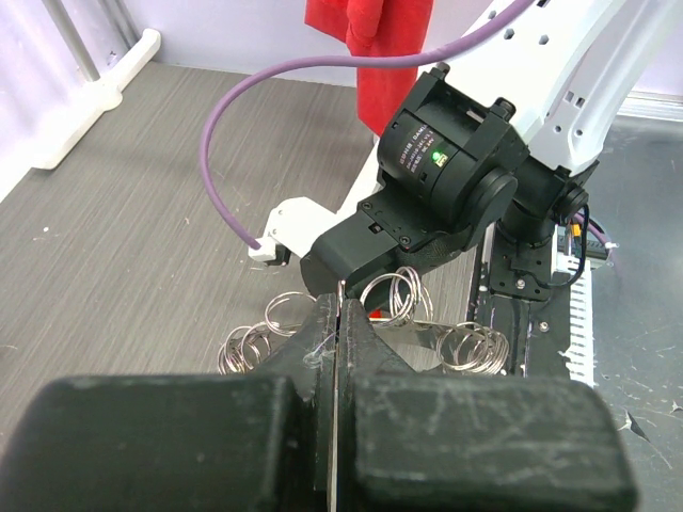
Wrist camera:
Between the spot at pixel (231, 253) and the spot at pixel (392, 153), the greater distance from the camera belongs to the spot at pixel (231, 253).
Between the spot at pixel (609, 385) and the spot at pixel (81, 43), the greater distance from the camera belongs to the spot at pixel (81, 43).
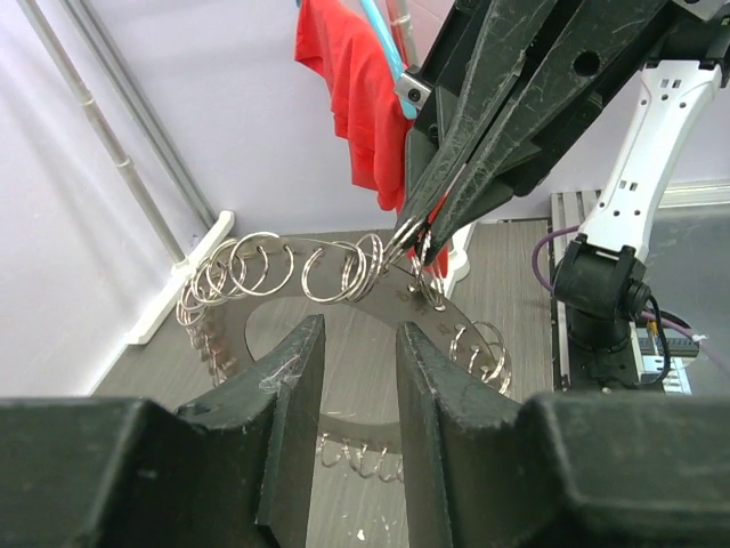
Between the spot at pixel (366, 135) and the spot at pixel (162, 81), the greater distance from the camera belongs to the spot at pixel (162, 81).
Between the spot at pixel (118, 218) and the spot at pixel (494, 298), the greater distance from the camera belongs to the spot at pixel (118, 218).
